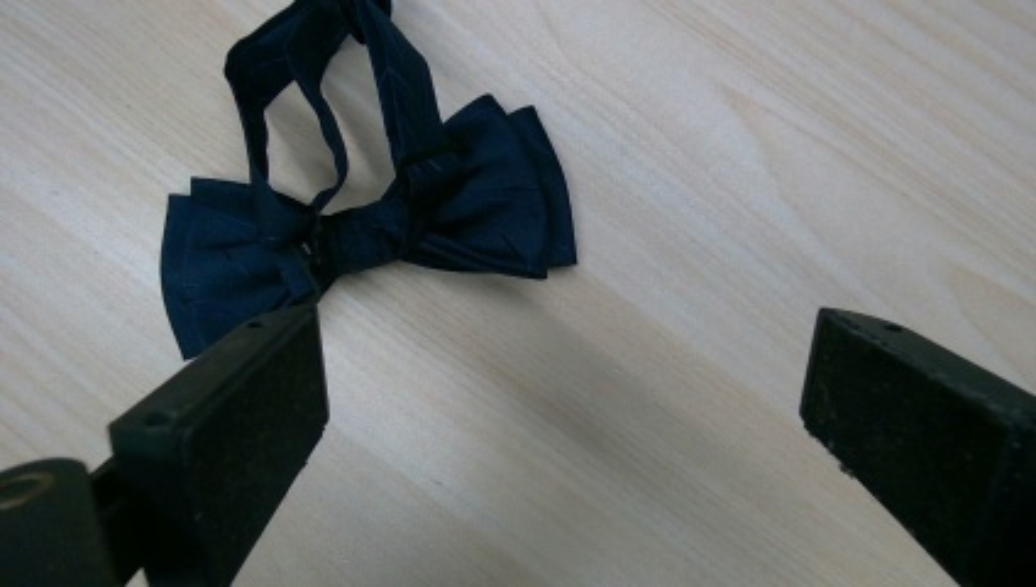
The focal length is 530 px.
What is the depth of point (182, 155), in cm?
15.8
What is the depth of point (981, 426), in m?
0.062
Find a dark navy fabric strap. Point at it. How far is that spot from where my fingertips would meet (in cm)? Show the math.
Where the fingertips would meet: pixel (559, 324), depth ≈ 11.2 cm
Dark navy fabric strap: pixel (472, 214), depth ≈ 14.2 cm
Forward = object depth - fingertip depth = 14.2 - 11.2 = 3.0 cm
Right of the fingertips ≈ -2.1 cm
Down from the fingertips ≈ -2.8 cm
Straight-line distance = √(forward² + right² + down²) = √(3.0² + (-2.1)² + (-2.8)²) = 4.6 cm
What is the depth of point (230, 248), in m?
0.146
